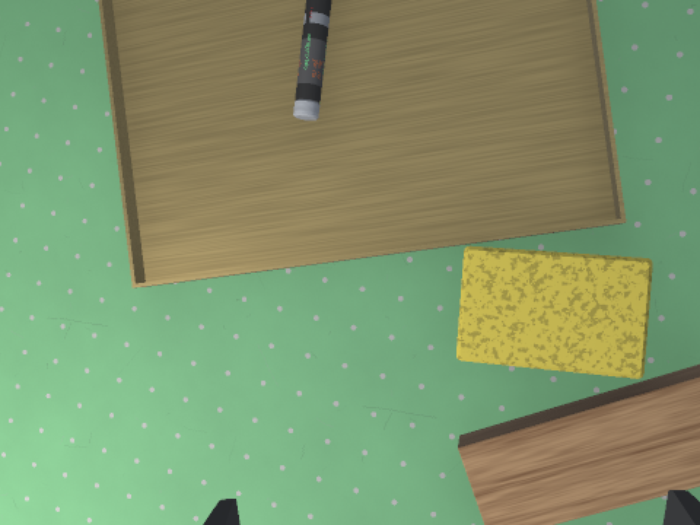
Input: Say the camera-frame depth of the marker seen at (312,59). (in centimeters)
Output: 34.1 cm
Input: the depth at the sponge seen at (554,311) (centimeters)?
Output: 30.2 cm
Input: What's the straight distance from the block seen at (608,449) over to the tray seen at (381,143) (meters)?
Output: 0.197 m
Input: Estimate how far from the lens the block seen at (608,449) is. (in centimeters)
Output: 30.2 cm
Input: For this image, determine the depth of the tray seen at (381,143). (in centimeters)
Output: 34.7 cm
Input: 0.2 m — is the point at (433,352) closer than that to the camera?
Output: Nope
